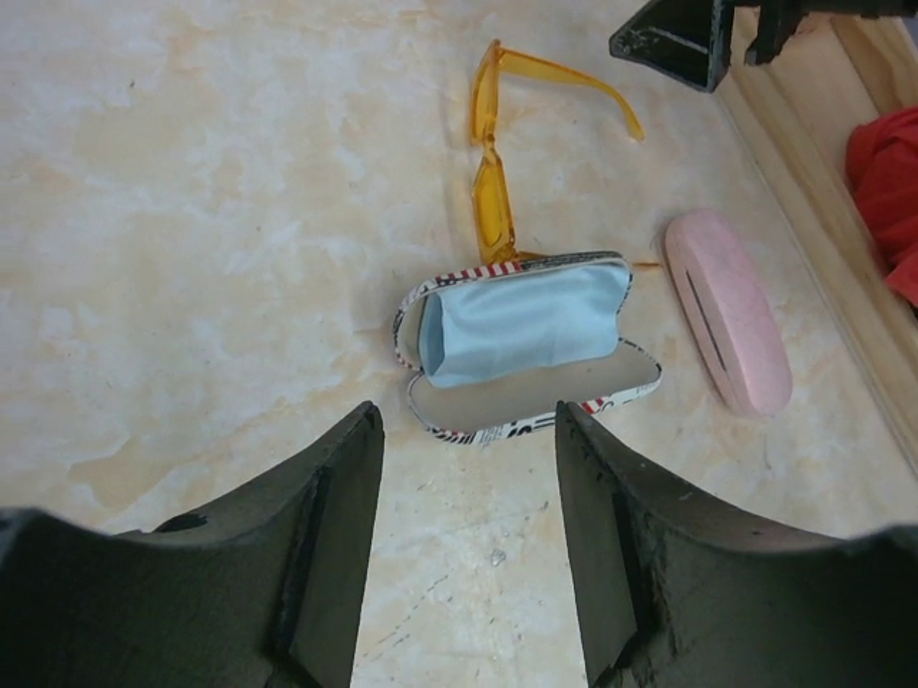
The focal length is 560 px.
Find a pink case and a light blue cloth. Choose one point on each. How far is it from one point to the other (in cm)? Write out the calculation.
Pink case: pixel (732, 321), depth ≈ 38.8 cm
Light blue cloth: pixel (485, 328), depth ≈ 31.4 cm
Difference in the image plane ≈ 17.4 cm
Depth difference = 38.8 - 31.4 = 7.4 cm
Distance = sqrt(difference in the image plane^2 + depth difference^2) = sqrt(17.4^2 + 7.4^2) = 18.9 cm
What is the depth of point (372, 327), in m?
0.326
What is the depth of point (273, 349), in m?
0.302
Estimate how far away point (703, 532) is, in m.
0.066
